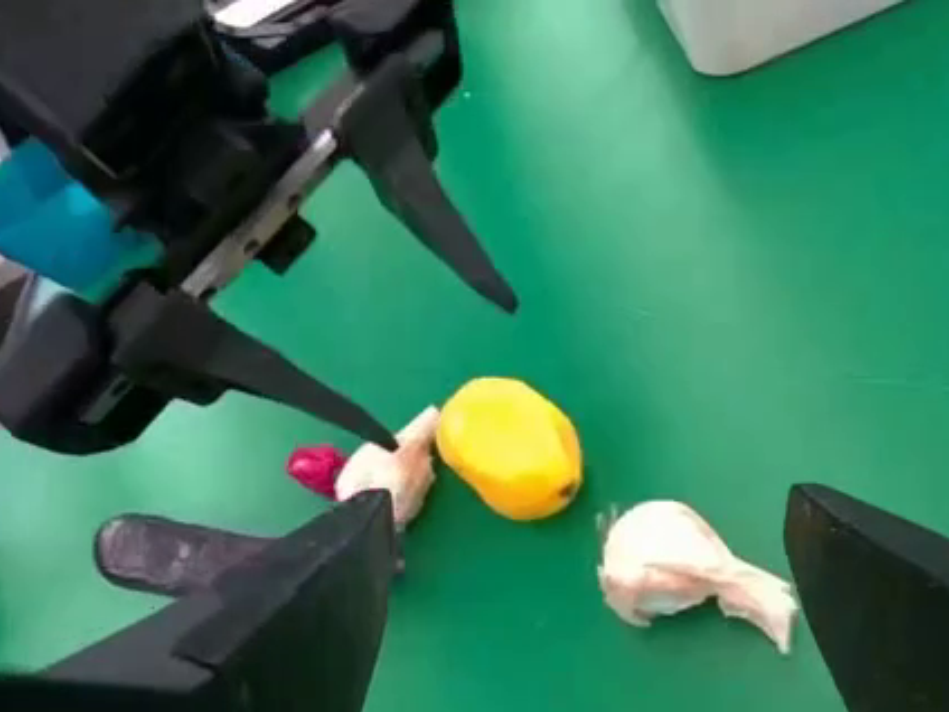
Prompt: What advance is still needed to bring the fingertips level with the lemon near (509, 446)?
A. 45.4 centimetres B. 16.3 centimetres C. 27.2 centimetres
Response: B.

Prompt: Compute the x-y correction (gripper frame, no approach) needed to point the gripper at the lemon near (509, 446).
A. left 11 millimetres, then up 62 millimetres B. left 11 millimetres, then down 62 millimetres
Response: B.

